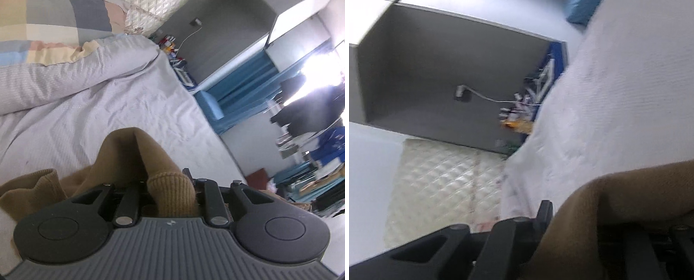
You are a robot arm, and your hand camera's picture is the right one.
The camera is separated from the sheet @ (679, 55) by 11.8 in.
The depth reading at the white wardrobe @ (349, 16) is 42.2 in.
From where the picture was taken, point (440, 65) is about 59.9 in away.
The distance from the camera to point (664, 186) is 3.4 in.
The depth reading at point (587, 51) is 24.3 in.
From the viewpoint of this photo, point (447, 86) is 64.3 in away.
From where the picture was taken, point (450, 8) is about 51.6 in away.
